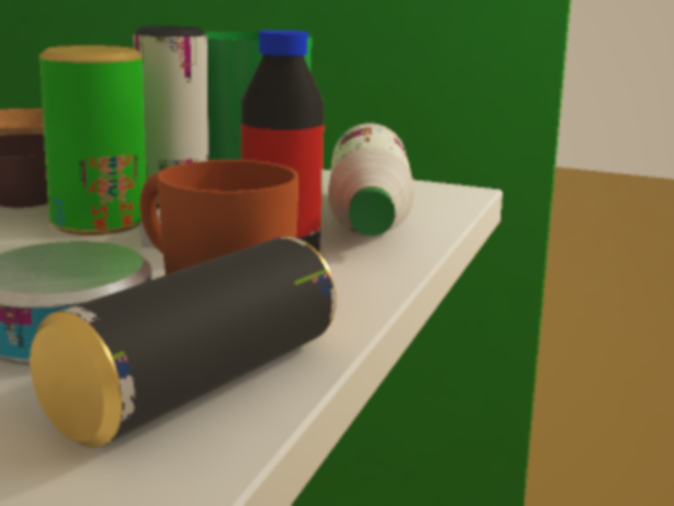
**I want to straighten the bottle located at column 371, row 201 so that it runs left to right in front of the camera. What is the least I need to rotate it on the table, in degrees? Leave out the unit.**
89

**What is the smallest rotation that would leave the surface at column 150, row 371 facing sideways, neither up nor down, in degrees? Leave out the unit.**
14

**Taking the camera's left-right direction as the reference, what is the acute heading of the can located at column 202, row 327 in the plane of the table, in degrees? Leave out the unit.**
52

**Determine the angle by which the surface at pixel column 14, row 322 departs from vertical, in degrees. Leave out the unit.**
0

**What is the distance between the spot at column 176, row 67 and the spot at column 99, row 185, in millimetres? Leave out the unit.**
107

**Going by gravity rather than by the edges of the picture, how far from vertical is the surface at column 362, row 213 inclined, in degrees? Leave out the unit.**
0

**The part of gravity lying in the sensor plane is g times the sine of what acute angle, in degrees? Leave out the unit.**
71

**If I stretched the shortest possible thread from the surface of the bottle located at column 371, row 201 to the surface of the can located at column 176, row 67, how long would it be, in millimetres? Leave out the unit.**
96

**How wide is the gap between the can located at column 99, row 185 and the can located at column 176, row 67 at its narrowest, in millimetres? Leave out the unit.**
15

